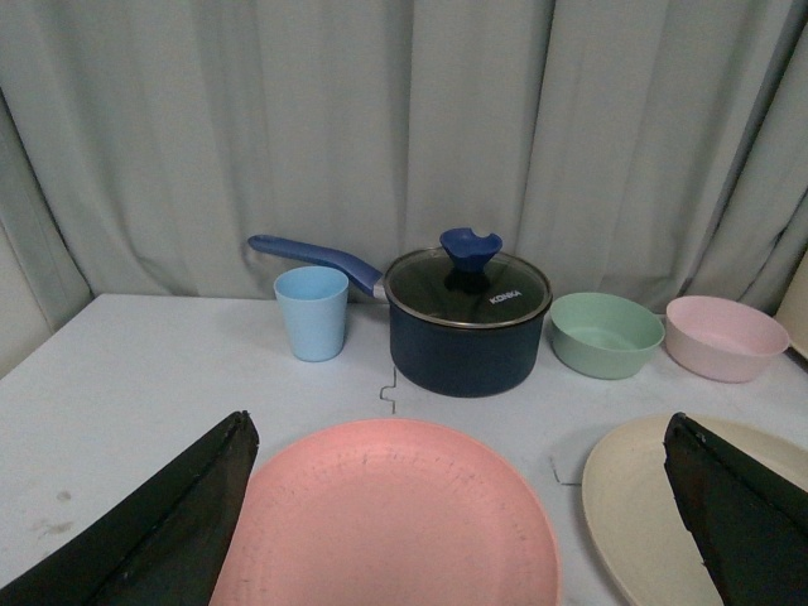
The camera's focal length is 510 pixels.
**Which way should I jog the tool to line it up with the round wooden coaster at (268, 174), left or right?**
Round wooden coaster not found

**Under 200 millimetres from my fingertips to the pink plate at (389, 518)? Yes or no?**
No

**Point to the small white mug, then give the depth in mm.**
Small white mug not visible

